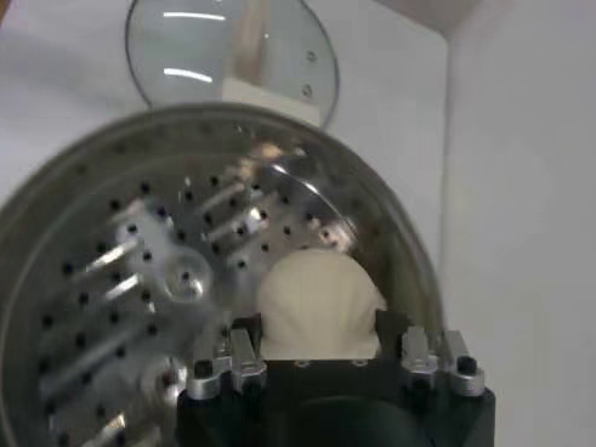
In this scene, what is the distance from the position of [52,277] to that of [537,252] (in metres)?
0.480

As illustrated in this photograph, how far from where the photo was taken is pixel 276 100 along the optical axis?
0.314m

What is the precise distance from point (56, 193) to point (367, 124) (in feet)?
1.422

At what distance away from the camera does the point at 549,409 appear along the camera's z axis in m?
0.400

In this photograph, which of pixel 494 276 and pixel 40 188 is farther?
pixel 494 276

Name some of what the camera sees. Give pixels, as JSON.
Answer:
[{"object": "bun", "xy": [321, 298]}]

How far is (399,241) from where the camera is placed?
1.015ft

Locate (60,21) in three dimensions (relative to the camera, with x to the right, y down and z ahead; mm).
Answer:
(-280, -237, 473)

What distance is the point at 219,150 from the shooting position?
319 millimetres

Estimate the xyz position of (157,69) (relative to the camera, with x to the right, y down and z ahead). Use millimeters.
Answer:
(-173, -189, 495)

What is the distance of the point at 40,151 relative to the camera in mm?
430

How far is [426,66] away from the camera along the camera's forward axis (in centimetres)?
65.1

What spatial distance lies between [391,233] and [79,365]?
0.239 m

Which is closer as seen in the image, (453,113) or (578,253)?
(578,253)

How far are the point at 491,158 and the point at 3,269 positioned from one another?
55.4 centimetres

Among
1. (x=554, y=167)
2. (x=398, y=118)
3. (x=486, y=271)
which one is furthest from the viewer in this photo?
(x=398, y=118)

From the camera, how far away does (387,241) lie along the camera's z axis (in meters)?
0.315

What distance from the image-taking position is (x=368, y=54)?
0.610m
